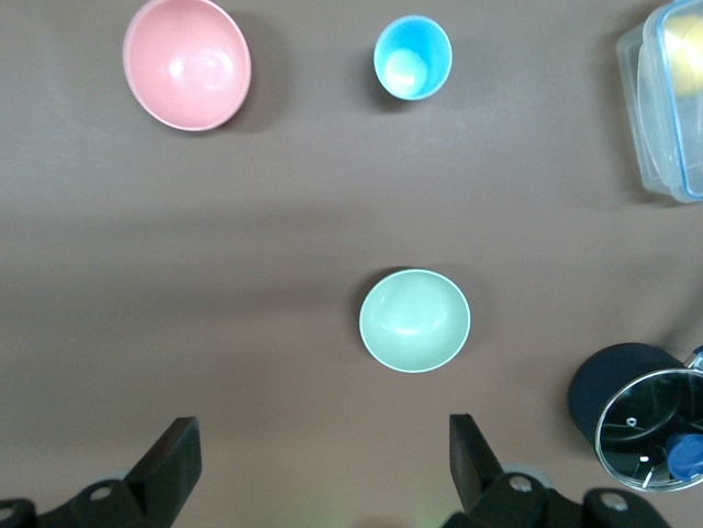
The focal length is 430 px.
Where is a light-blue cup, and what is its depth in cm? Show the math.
Position in the image: (413, 48)
Edge pixels: (374, 57), (452, 57)
Span in the image = 452 - 374 = 78 px
Real span: about 8.1 cm
Distance from the camera = focal length * real span / span in the image = 430 * 8.1 / 78 = 44.7 cm
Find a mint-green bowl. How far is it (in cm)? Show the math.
Position in the image: (415, 314)
Edge pixels: (377, 359), (453, 282)
Span in the image = sqrt((453 - 377)^2 + (359 - 282)^2) = 108 px
Real span: about 13.7 cm
Distance from the camera = focal length * real span / span in the image = 430 * 13.7 / 108 = 54.5 cm
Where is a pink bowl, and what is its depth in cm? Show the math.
Position in the image: (187, 59)
Edge pixels: (124, 65), (250, 65)
Span in the image = 250 - 124 = 126 px
Real span: about 13.6 cm
Distance from the camera = focal length * real span / span in the image = 430 * 13.6 / 126 = 46.4 cm
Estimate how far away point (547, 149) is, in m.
0.51
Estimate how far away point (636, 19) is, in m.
0.47
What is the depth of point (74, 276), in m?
0.57
